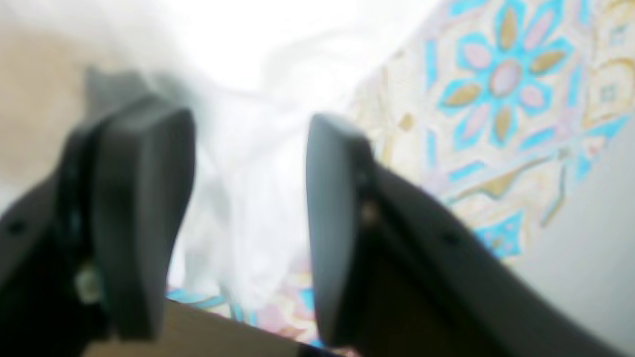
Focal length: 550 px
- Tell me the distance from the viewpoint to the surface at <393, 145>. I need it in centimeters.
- ~25.2 centimeters
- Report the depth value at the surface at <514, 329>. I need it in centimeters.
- ~6.7 centimeters
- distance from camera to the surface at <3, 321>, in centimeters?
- ~6.4 centimeters
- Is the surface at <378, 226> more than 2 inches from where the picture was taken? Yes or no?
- yes
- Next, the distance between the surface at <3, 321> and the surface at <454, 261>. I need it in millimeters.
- ~60 millimeters
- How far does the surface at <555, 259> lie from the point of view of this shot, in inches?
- ~13.3 inches
